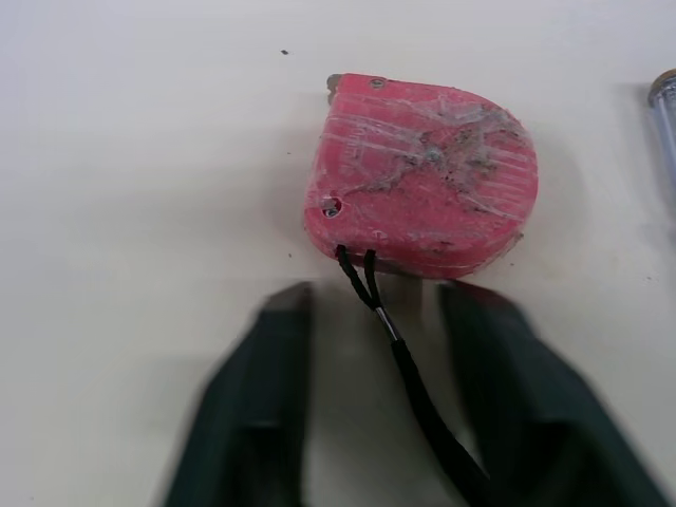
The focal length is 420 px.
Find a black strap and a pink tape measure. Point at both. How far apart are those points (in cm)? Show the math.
Black strap: pixel (414, 374), depth ~ 9.3 cm
Pink tape measure: pixel (423, 174), depth ~ 10.1 cm
Difference in the image plane ~ 4.6 cm
Depth difference = 10.1 - 9.3 = 0.8 cm
Total distance = sqrt(difference in the image plane**2 + depth difference**2) = sqrt(4.6**2 + 0.8**2) = 4.7 cm
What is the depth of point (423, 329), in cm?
10.1
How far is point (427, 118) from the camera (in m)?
0.108
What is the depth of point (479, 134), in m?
0.108
